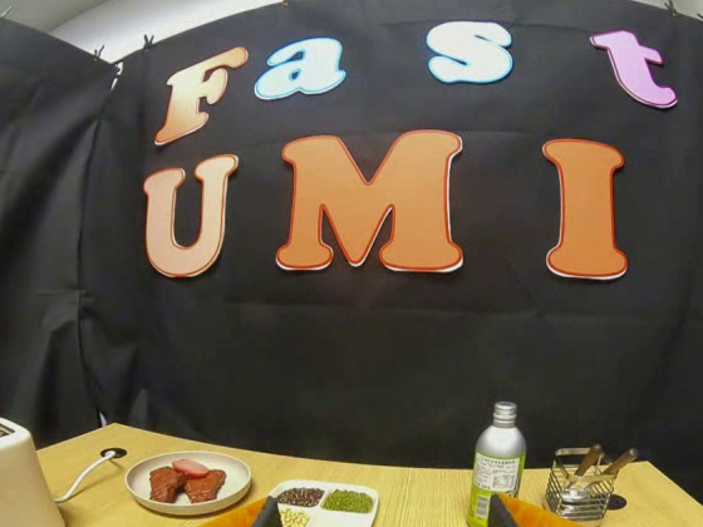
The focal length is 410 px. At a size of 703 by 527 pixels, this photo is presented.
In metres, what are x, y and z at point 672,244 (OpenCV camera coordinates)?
(0.578, -0.074, 0.590)

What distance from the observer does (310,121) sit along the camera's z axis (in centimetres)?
86.5

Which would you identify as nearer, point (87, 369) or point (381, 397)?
point (381, 397)

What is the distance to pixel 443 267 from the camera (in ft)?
2.376

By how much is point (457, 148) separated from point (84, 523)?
924 mm

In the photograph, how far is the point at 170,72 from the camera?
3.537ft

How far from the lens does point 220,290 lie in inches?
35.26

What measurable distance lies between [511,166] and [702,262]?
42.3cm

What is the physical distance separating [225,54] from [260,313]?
0.860m

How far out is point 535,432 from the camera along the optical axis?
636 mm

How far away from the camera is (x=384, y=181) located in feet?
2.566

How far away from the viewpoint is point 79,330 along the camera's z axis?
1.034 m

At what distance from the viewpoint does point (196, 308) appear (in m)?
0.919

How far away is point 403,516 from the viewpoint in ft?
1.441

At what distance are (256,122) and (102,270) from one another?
63.9 centimetres

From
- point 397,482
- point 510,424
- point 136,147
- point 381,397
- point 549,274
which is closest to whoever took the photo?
point 510,424

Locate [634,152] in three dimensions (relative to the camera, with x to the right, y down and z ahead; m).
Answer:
(0.524, -0.277, 0.630)

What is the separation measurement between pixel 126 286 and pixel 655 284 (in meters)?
1.239

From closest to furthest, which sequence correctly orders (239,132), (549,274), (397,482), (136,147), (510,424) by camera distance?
1. (510,424)
2. (397,482)
3. (549,274)
4. (239,132)
5. (136,147)

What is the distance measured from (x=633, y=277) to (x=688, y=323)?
0.152 m

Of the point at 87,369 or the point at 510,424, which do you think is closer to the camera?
the point at 510,424

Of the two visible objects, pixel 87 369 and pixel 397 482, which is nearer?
pixel 397 482

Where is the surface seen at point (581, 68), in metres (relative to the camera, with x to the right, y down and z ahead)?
(0.458, -0.507, 0.680)
